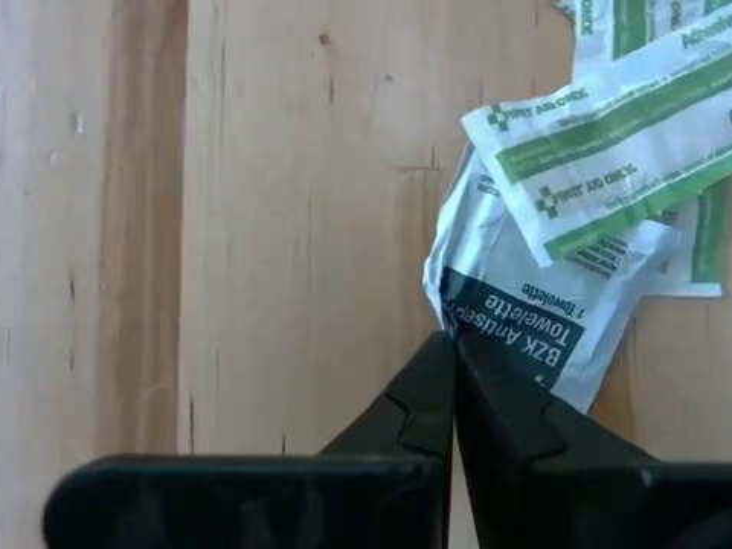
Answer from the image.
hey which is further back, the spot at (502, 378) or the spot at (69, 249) The spot at (69, 249)
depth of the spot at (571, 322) 91 millimetres
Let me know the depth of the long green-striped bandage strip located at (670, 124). 87 millimetres
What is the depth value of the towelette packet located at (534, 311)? 91 millimetres
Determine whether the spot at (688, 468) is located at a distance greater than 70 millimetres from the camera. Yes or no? No
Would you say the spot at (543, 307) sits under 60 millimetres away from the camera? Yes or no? No
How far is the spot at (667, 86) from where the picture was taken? 87 millimetres
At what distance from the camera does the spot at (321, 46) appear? 94 millimetres
